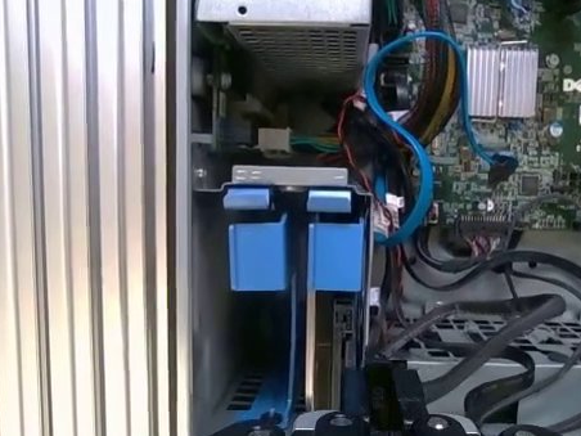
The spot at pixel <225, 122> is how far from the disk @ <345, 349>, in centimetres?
I get 10.4 cm.

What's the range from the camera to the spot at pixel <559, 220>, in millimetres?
It's 312 mm away.

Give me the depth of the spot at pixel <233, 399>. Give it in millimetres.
Somewhere near 258 mm.

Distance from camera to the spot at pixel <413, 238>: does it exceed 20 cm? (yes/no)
Yes

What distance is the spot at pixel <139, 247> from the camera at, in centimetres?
Looks like 36.9 cm.

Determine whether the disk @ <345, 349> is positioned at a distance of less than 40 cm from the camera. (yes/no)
Yes

